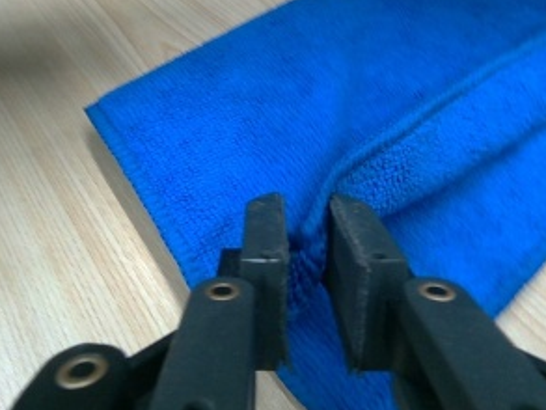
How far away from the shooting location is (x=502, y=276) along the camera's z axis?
0.119m

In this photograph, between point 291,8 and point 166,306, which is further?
point 291,8

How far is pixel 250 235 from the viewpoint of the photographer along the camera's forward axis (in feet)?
0.279

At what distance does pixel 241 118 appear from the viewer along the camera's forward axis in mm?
162

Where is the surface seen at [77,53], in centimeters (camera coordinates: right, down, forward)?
(-9.5, -7.3, 19.3)

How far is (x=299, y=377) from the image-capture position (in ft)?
0.320

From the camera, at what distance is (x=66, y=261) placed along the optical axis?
0.141m

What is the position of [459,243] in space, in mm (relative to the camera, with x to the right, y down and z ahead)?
(58, 12, 127)

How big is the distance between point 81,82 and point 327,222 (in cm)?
14.3

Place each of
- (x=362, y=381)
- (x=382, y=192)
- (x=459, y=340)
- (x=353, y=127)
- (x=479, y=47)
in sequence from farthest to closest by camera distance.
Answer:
(x=479, y=47), (x=353, y=127), (x=382, y=192), (x=362, y=381), (x=459, y=340)

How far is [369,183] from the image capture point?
0.128 m

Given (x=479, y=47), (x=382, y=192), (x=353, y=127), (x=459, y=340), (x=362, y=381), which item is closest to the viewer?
(x=459, y=340)

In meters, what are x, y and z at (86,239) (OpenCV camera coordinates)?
(-0.067, 0.012, 0.145)

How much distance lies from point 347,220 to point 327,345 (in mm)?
33

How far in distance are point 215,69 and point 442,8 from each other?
0.381 feet

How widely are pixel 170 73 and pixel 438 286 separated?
0.145 meters

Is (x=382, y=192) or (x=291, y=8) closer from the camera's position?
(x=382, y=192)

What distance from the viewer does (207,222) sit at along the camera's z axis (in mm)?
129

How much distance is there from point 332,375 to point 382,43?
0.486ft

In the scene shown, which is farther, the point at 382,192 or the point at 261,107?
the point at 261,107

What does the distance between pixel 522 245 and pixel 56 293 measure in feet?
0.499

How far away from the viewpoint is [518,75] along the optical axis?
163 mm

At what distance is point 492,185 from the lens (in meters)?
0.143
